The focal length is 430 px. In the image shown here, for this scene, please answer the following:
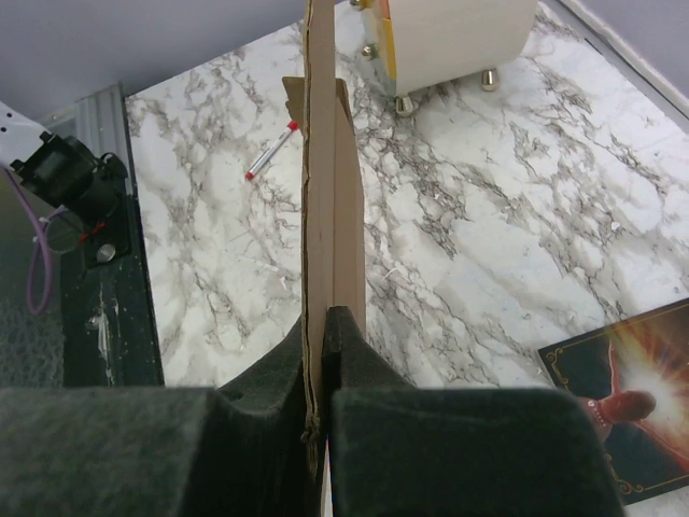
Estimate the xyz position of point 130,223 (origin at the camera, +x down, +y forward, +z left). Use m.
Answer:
(-0.055, 0.626, 0.321)

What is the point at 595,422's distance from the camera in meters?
0.39

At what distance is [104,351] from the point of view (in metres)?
0.54

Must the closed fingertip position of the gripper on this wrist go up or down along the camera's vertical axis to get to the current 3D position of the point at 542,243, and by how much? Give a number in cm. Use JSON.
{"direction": "up", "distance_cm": 3.7}

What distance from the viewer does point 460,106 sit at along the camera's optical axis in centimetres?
59.9

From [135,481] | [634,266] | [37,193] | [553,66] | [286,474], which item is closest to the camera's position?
[135,481]

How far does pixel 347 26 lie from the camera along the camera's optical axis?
72.7 centimetres

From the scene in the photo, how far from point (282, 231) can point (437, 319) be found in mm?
235

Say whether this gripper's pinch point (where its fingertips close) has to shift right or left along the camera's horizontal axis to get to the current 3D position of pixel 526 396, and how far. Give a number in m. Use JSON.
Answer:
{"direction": "right", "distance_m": 0.021}

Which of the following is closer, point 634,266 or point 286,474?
point 286,474

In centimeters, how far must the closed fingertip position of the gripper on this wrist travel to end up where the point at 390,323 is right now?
34.2

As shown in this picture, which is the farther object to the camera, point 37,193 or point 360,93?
point 360,93

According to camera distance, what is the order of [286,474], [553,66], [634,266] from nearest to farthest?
[286,474] → [634,266] → [553,66]

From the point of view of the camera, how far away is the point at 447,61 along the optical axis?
20.25 inches

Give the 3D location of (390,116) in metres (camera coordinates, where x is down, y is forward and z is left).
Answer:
(-0.209, 0.617, -0.064)

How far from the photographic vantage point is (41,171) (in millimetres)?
519

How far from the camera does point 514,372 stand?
1.420 feet

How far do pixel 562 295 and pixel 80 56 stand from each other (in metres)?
0.85

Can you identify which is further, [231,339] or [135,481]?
[231,339]

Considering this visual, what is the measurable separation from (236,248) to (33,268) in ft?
1.07

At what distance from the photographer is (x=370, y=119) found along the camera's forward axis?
2.044 ft

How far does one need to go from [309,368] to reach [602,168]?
0.55m

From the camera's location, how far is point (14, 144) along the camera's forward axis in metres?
0.49

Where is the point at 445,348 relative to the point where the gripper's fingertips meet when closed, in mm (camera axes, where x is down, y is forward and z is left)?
(77, 308, -113)

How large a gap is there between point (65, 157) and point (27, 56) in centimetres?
32.2

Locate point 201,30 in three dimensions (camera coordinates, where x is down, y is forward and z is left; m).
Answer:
(-0.417, 0.763, 0.263)

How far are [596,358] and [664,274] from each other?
0.412 feet
